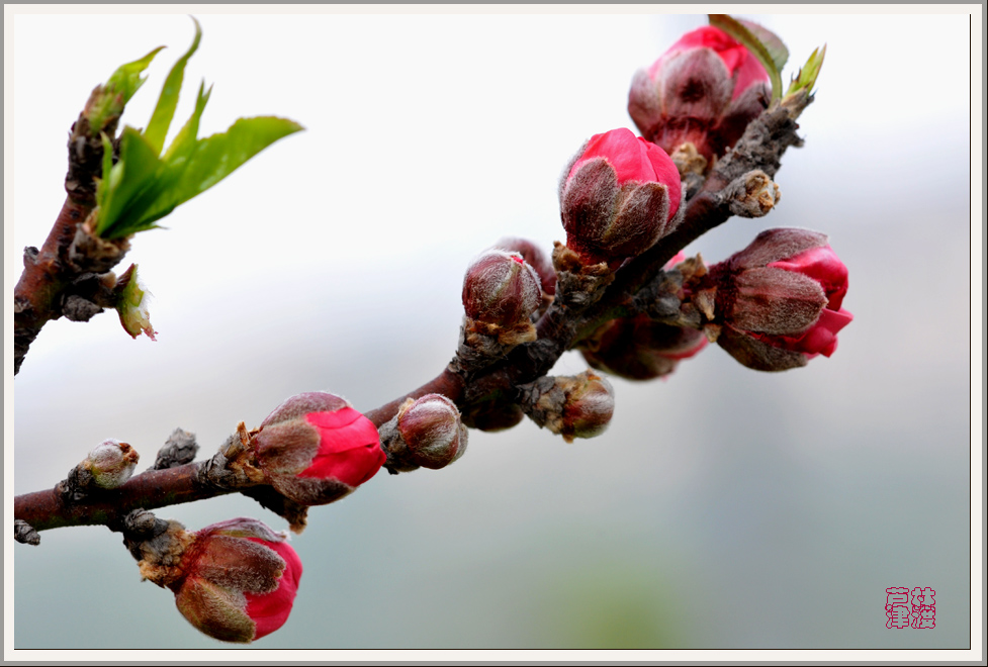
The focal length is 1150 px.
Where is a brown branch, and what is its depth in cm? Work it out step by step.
Pixel: (463, 378)
Endpoints: (38, 530), (797, 141)
Apparent span = sqrt((797 - 38)^2 + (530 - 141)^2) = 853 px
True span ≈ 7.0 cm
Depth = focal length * true span / apparent span = 1150 * 7.0 / 853 = 9.4 cm
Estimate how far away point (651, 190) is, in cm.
8.7
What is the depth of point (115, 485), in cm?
8.8
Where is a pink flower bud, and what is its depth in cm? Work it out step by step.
Pixel: (700, 93)
Endpoints: (635, 122), (760, 66)
Apparent span = sqrt((760 - 635)^2 + (122 - 66)^2) = 137 px
True span ≈ 1.3 cm
Depth = focal length * true span / apparent span = 1150 * 1.3 / 137 = 10.9 cm
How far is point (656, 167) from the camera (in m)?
0.089
